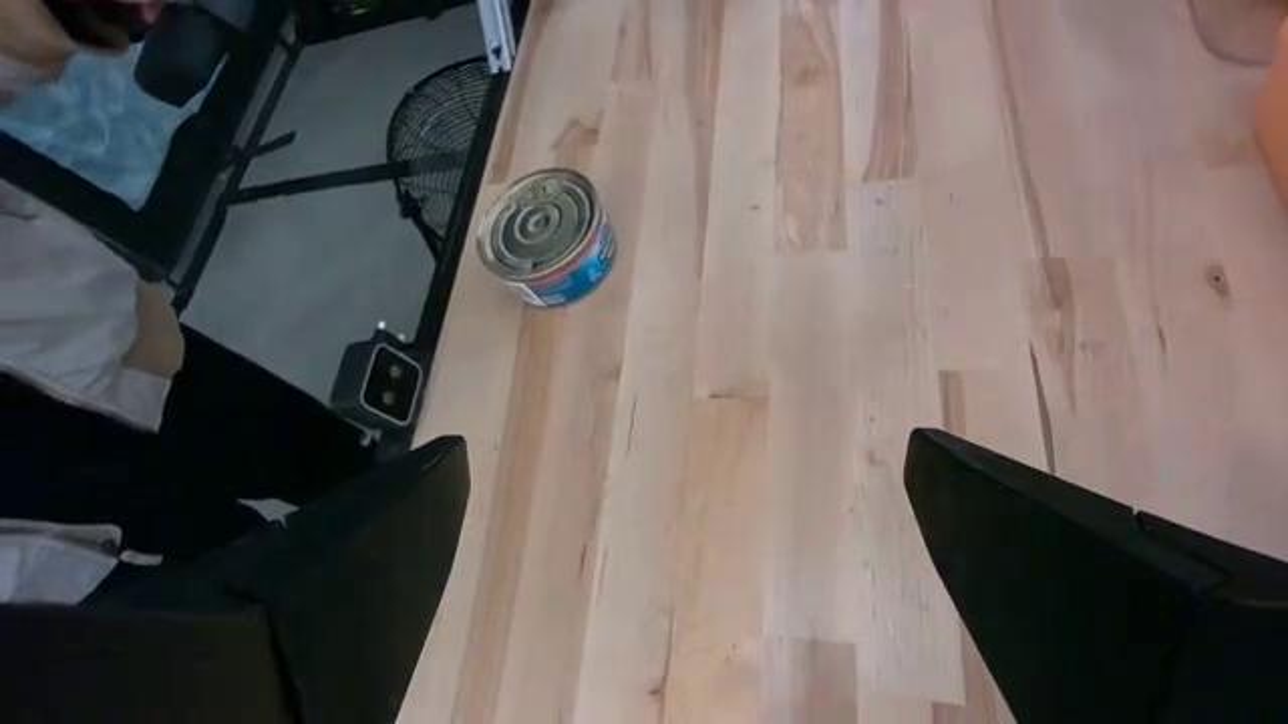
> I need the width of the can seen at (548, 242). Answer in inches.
3.2 in
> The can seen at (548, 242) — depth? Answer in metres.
0.412 m
